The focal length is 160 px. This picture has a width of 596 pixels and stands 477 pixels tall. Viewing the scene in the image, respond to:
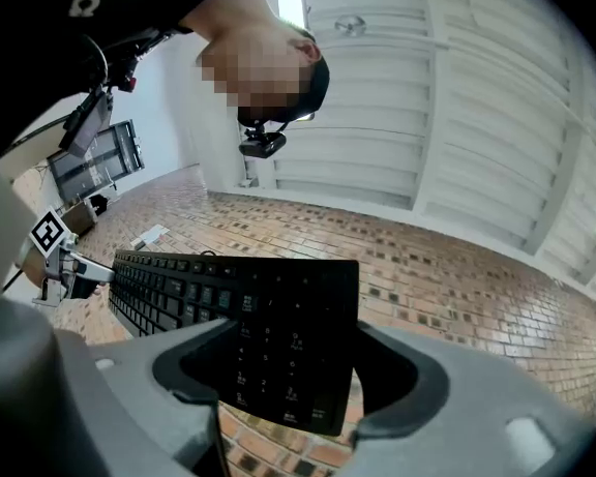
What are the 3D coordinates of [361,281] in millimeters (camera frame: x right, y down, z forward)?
(271, 183, 625)

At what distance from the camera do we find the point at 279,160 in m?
1.71

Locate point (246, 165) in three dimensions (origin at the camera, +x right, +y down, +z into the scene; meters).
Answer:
(-0.668, -0.972, 1.910)

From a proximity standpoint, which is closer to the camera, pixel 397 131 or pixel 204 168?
pixel 397 131

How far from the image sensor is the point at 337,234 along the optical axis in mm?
922

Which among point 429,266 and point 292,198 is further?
point 292,198

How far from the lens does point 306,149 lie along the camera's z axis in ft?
4.93

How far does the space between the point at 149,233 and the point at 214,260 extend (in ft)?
5.08

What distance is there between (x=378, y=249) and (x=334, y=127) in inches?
46.81

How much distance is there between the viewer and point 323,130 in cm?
132.9

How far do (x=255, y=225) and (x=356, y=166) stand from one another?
1093mm

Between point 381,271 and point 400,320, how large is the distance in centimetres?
24.4

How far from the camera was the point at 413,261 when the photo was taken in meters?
0.70

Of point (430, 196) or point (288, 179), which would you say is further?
point (288, 179)

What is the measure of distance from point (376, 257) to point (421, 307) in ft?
1.06

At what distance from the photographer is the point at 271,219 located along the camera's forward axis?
1.09 metres

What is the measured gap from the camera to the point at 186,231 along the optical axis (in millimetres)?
1035

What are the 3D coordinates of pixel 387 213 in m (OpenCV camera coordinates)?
(0.702, -0.199, 1.135)

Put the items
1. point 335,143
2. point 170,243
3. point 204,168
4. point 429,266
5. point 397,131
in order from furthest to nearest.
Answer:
point 204,168 → point 335,143 → point 397,131 → point 170,243 → point 429,266

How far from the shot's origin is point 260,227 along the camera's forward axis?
102.3 centimetres

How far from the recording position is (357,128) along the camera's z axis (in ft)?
3.92

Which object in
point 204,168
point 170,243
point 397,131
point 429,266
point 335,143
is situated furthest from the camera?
point 204,168

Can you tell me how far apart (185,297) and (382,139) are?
1.62 m
